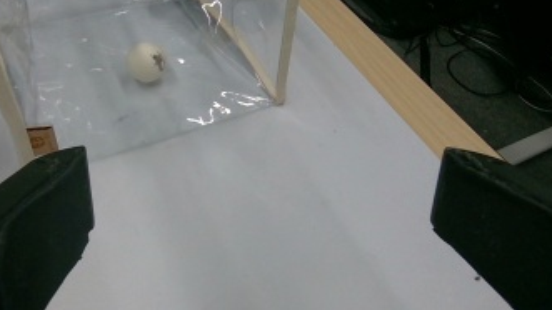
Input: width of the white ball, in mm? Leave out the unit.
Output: 37
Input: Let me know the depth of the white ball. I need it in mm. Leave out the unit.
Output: 359
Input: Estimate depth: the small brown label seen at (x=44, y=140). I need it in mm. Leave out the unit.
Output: 268
